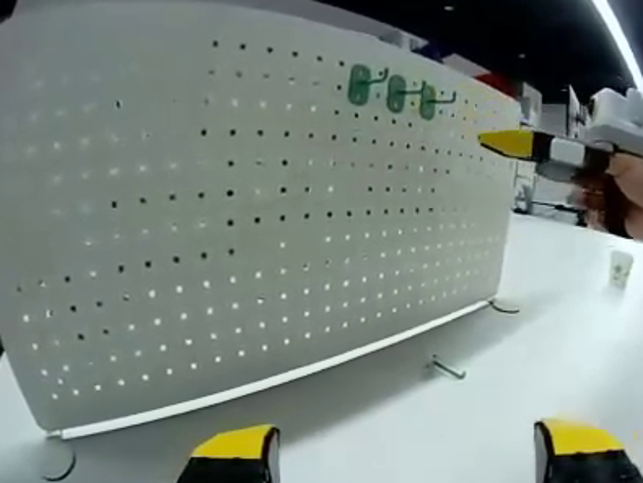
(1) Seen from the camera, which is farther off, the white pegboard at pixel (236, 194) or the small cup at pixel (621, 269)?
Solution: the small cup
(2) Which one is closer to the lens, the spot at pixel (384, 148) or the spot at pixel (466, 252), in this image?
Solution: the spot at pixel (384, 148)
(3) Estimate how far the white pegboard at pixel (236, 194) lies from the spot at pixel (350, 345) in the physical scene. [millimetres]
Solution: 228 millimetres
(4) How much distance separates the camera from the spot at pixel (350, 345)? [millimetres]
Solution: 406 millimetres
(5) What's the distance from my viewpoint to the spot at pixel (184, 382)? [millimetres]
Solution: 300 millimetres
